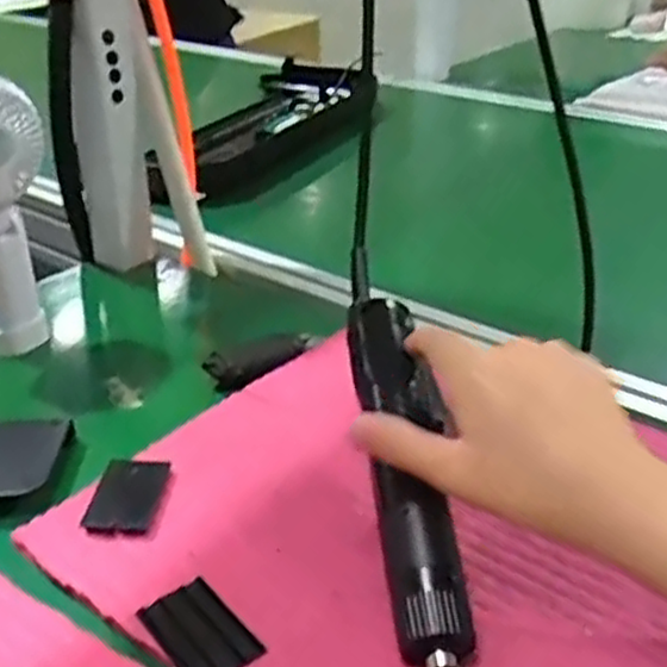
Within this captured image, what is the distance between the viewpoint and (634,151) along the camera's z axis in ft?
3.65

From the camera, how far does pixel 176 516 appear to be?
0.45 meters

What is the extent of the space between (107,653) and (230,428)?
0.17 meters

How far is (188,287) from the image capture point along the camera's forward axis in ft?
2.42

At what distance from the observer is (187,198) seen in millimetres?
728

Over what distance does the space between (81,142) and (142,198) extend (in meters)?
0.07

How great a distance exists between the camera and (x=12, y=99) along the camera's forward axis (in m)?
0.54

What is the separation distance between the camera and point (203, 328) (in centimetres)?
70.1

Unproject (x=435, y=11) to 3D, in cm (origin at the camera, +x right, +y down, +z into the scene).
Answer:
(15.8, -50.0, 132.1)

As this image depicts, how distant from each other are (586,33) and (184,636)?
5.280 feet

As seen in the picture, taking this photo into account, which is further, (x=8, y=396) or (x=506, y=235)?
(x=506, y=235)

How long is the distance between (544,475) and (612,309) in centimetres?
97.6

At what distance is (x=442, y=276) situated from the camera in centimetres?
167.2

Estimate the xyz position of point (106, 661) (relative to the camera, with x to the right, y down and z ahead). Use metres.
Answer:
(-0.100, 0.144, 0.368)

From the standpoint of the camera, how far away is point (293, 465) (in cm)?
48.5

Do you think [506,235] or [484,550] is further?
[506,235]

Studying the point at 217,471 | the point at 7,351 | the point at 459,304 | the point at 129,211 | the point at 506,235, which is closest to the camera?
the point at 217,471

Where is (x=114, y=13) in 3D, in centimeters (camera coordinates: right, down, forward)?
(-16.7, -24.4, 64.0)

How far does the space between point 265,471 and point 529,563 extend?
0.499 ft

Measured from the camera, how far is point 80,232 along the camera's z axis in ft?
2.42

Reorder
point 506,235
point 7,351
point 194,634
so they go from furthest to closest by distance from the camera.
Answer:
point 506,235
point 7,351
point 194,634

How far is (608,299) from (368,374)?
89.3 cm

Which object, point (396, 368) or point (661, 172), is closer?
point (396, 368)
